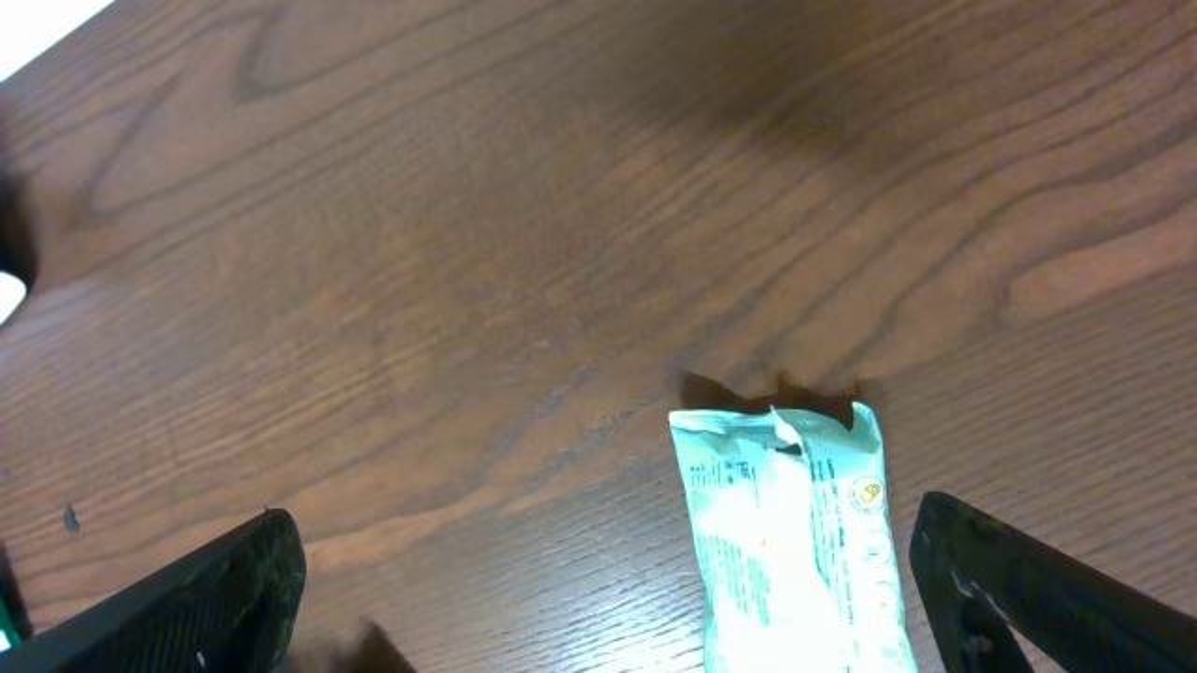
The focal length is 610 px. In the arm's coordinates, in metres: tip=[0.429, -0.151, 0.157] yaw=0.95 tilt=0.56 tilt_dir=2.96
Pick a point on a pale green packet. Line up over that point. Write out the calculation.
Pale green packet: pixel (782, 473)
Going straight down, the gripper lands at: (691, 449)
Error right in the picture ≈ 0.035 m
Error up in the picture ≈ -0.007 m
Picture right, in the arm's axes = (cos(yaw), sin(yaw)) = (cos(0.95), sin(0.95)) = (0.582, 0.813)
Picture up, in the arm's axes = (-sin(yaw), cos(yaw)) = (-0.813, 0.582)
Move = error right × picture right + error up × picture up = 0.035 × (0.582, 0.813) + (-0.007) × (-0.813, 0.582) = (0.026, 0.024) m
Goal = tip + move = (0.429, -0.151) + (0.026, 0.024) = (0.455, -0.127) m
Length of the move = √(0.026² + 0.024²) = 0.035 m
Lined up before moving (within 0.02 m)? 0.035 ≥ 0.02, so no
